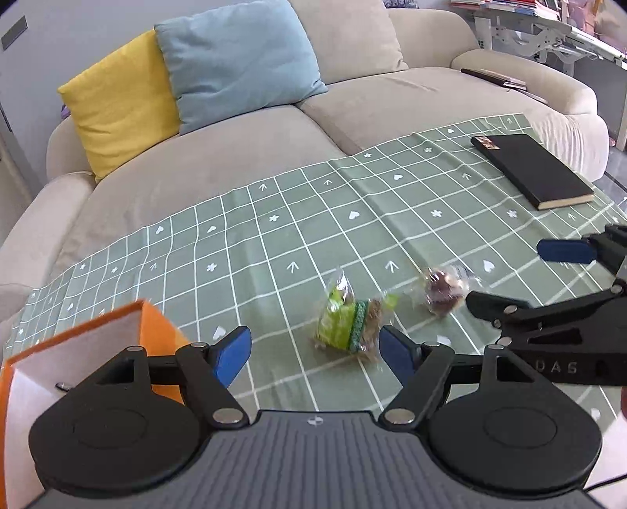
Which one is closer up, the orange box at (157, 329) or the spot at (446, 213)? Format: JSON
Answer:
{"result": "orange box at (157, 329)"}
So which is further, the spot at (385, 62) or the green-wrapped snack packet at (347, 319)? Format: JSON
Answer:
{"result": "spot at (385, 62)"}
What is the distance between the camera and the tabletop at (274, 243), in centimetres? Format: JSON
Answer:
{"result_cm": 35.1}
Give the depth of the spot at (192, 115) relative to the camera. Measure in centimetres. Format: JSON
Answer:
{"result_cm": 70.3}
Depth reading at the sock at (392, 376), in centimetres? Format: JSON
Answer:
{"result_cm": null}
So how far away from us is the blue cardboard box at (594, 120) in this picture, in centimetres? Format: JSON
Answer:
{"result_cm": null}
